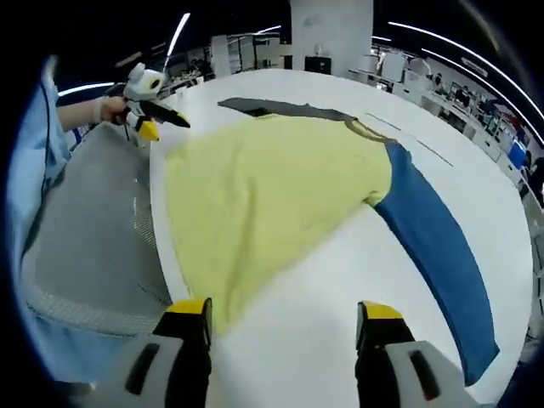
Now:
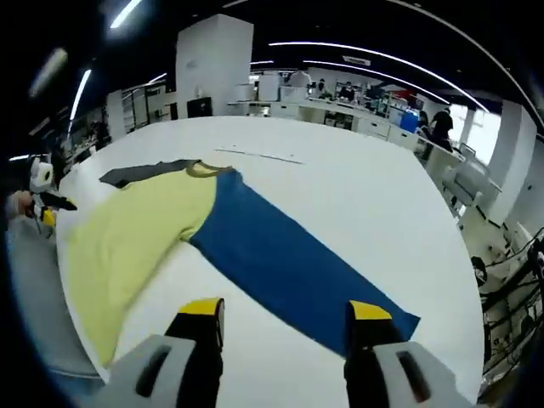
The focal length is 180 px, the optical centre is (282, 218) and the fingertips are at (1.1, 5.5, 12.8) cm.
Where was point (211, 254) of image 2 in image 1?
[399, 229]
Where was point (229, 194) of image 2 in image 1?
[404, 170]
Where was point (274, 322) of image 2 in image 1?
[443, 322]
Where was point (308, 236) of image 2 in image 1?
[466, 244]
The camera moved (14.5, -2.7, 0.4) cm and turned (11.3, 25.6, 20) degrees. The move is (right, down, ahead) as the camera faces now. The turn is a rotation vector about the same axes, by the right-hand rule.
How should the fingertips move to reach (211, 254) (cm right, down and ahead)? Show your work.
Match in image 1: (399, 229)
Lens distortion: too large to triangulate
Depth by eye ≈ 21.7 cm
Right of the camera ≈ -9.2 cm
Down from the camera ≈ 4.7 cm
Offset = (right, down, depth) - fingertips = (-9.2, 4.7, 21.7) - (1.1, 5.5, 12.8) = (-10.3, -0.8, 8.9) cm
Is that point where the fingertips would close? no
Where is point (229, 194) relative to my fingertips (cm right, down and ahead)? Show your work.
Match in image 1: (404, 170)
Lens distortion: too large to triangulate
Depth by eye ≈ 31.4 cm
Right of the camera ≈ -9.6 cm
Down from the camera ≈ -4.4 cm
Offset = (right, down, depth) - fingertips = (-9.6, -4.4, 31.4) - (1.1, 5.5, 12.8) = (-10.7, -9.9, 18.6) cm
Is that point where the fingertips would close? no
